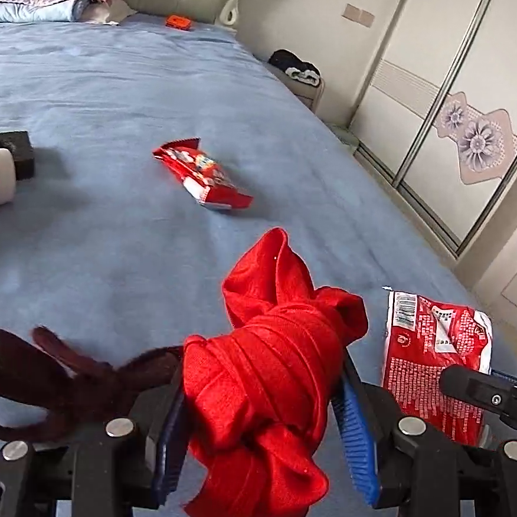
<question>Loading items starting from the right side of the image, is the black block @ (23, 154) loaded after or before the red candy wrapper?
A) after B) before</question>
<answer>A</answer>
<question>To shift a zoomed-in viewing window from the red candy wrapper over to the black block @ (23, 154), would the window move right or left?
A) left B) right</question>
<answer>A</answer>
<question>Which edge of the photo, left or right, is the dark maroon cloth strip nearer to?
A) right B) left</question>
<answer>B</answer>
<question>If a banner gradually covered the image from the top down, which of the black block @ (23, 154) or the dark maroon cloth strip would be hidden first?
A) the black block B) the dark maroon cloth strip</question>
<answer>A</answer>
